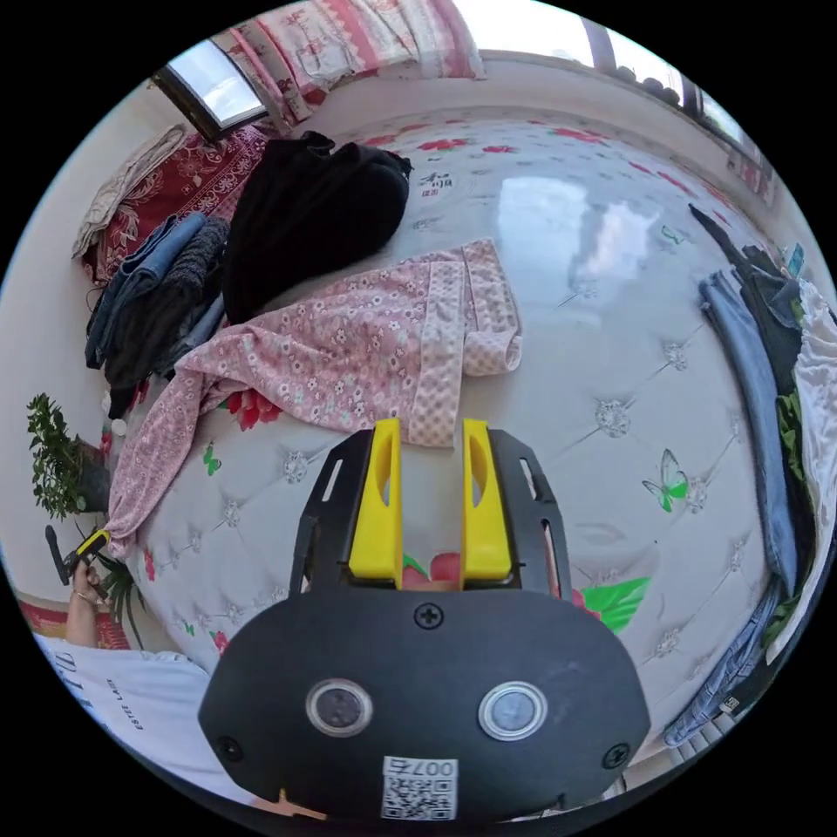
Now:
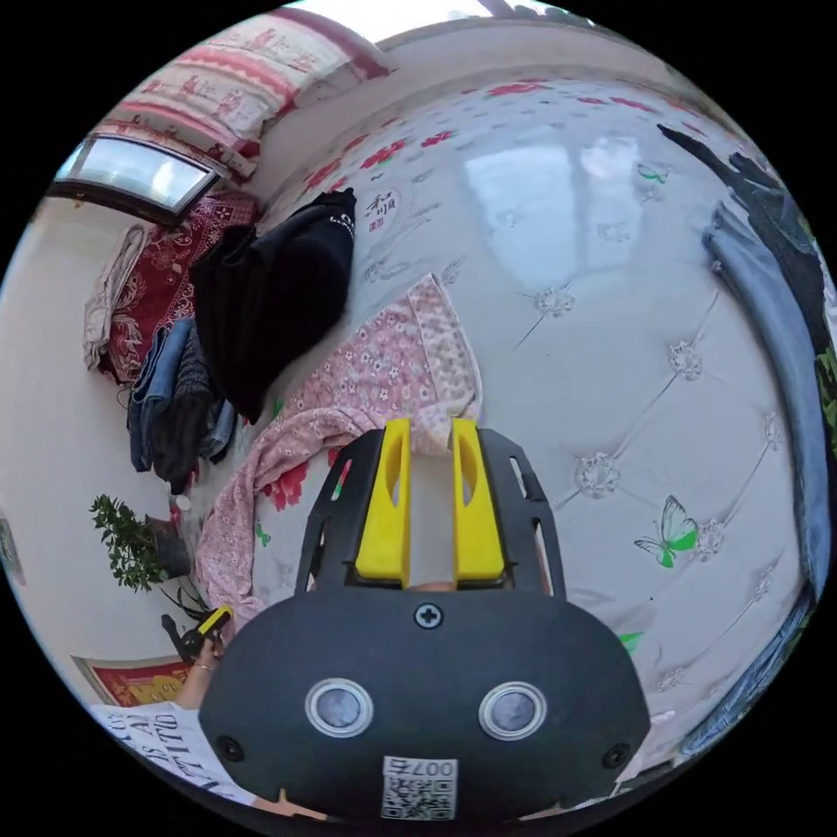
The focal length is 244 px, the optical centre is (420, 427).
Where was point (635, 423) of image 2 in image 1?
[639, 386]
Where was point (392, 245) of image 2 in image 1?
[445, 211]
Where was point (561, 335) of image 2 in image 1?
[588, 311]
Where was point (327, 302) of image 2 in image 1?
[374, 232]
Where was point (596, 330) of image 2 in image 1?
[614, 316]
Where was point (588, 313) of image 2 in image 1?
[609, 304]
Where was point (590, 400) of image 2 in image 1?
[608, 361]
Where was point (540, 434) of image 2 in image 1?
[568, 376]
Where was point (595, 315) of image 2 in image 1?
[614, 307]
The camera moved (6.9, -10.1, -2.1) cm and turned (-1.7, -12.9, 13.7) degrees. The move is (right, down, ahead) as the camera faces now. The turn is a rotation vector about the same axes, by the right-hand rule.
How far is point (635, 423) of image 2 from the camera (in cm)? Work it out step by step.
In image 1: (639, 386)
Lens distortion: too large to triangulate
Depth by eye: about 15.6 cm
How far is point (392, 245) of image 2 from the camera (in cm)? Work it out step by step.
In image 1: (445, 211)
Lens distortion: too large to triangulate
Depth by eye: about 33.1 cm
